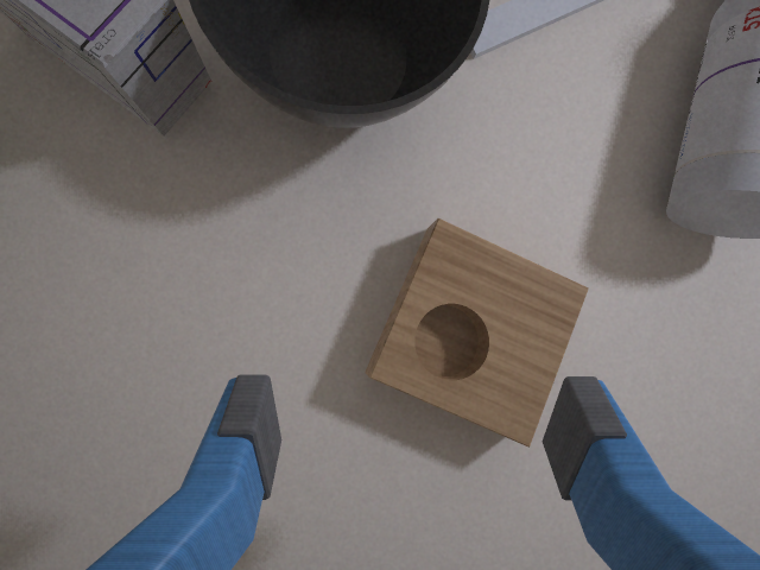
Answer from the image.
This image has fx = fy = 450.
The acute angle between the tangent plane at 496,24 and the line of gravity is 90 deg.
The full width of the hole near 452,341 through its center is 0.029 metres.
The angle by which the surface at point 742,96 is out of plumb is 35 deg.
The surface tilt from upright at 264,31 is 29 deg.
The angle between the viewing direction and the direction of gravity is 8 deg.
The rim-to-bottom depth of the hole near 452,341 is 0.013 metres.
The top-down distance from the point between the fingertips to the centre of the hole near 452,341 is 0.029 metres.
